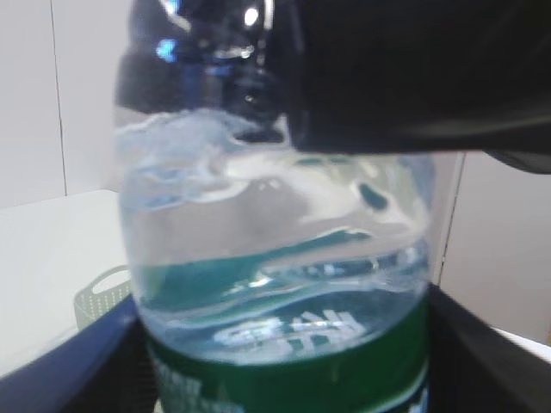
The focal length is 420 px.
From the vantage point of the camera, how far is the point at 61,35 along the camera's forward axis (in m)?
0.889

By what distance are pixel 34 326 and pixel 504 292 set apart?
34.85 inches

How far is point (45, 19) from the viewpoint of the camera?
86.2 centimetres

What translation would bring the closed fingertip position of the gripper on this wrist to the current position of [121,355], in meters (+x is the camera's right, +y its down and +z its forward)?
(-0.034, 0.002, -0.033)

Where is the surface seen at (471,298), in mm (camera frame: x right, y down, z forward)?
(438, 238, 955)

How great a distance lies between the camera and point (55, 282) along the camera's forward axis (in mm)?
705

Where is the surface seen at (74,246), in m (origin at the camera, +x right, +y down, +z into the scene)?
(-0.392, 0.105, 0.833)

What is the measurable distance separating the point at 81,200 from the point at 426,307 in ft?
3.664

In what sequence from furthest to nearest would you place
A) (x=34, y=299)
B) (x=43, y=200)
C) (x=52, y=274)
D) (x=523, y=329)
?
(x=43, y=200) → (x=523, y=329) → (x=52, y=274) → (x=34, y=299)

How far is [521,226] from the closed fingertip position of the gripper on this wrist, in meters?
0.881

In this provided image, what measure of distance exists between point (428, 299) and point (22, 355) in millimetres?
586

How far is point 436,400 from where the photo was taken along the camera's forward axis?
96 millimetres

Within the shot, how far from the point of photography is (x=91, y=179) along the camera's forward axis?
1.078m

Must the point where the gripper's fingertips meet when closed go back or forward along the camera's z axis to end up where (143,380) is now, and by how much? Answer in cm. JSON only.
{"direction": "back", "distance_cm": 2.3}

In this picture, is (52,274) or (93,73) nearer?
(52,274)

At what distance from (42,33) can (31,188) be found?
0.353 m

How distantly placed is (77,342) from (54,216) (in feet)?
3.288

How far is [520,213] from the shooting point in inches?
33.32

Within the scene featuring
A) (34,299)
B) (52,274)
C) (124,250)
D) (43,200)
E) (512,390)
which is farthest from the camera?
(43,200)

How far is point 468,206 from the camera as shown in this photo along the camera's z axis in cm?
89.1

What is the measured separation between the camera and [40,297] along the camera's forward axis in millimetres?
662

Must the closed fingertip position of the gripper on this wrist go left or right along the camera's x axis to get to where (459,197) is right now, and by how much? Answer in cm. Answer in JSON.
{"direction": "right", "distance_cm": 38.3}

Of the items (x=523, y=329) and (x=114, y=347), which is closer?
(x=114, y=347)

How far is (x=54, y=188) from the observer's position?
1029mm

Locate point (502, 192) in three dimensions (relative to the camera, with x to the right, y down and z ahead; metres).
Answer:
(0.452, 0.000, 0.852)

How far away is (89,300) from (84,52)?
24.98 inches
